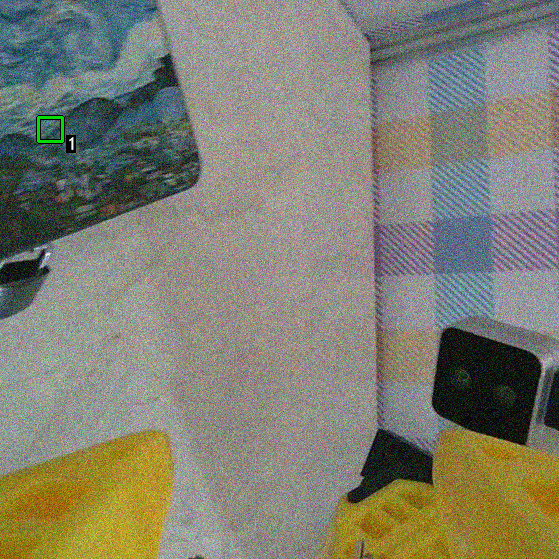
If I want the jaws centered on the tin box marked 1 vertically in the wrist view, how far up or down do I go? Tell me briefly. Roughly 4.9 cm up.
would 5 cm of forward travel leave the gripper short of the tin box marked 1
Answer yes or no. yes
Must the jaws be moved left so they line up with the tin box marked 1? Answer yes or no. yes
